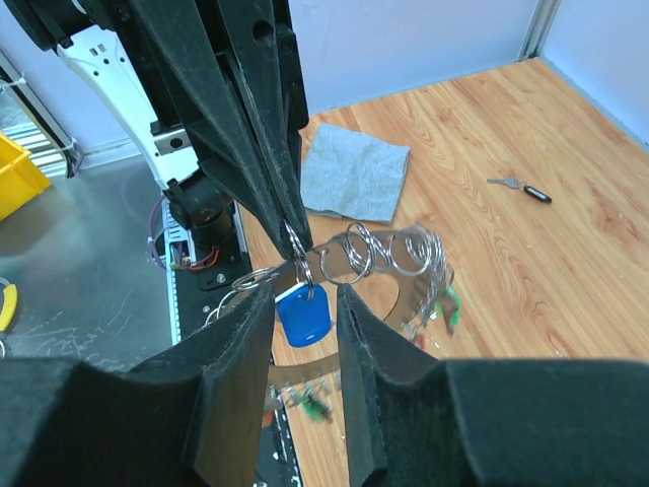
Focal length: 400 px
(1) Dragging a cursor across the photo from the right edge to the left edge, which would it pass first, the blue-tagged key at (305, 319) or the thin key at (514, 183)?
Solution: the thin key
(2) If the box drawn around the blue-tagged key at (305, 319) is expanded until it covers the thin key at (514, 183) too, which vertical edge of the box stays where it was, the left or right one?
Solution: left
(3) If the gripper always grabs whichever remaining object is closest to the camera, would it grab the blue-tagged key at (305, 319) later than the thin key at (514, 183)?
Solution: no
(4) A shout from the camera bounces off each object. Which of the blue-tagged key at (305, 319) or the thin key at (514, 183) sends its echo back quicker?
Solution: the blue-tagged key
